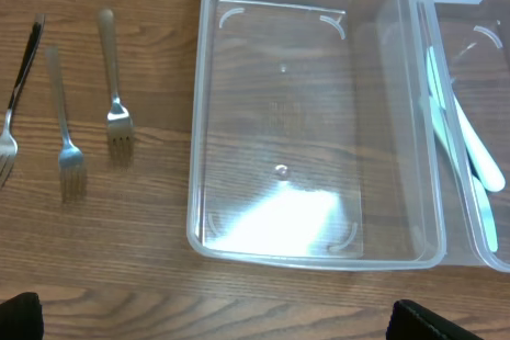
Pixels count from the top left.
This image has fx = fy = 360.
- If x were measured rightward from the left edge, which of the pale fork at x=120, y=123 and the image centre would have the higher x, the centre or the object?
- the centre
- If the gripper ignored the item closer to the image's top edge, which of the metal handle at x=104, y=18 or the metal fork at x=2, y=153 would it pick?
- the metal fork
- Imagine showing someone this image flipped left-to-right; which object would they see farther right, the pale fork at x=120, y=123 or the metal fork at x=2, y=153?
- the metal fork
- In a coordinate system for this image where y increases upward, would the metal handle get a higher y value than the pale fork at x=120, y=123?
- yes
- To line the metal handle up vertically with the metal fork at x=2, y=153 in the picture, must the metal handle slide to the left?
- yes
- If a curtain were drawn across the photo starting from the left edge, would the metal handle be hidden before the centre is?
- yes
